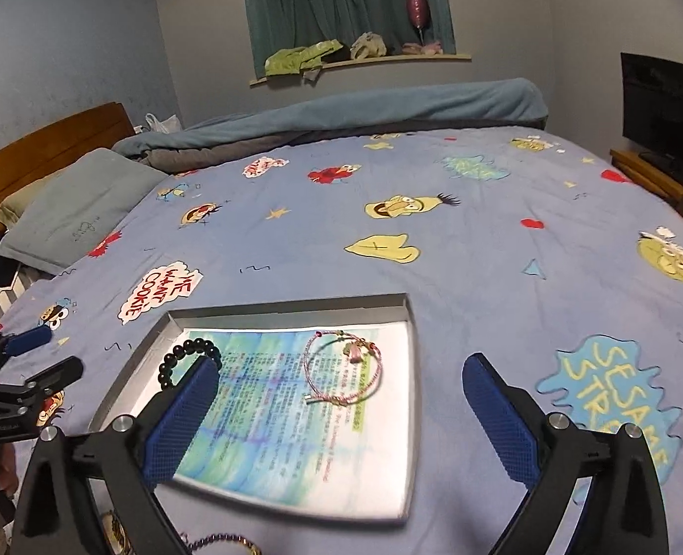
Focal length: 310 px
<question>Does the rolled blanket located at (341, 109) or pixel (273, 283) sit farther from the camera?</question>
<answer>The rolled blanket located at (341, 109)</answer>
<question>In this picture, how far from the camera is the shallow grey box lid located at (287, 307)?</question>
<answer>About 30.2 centimetres</answer>
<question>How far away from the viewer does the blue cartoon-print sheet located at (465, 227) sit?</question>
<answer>About 40.9 centimetres</answer>
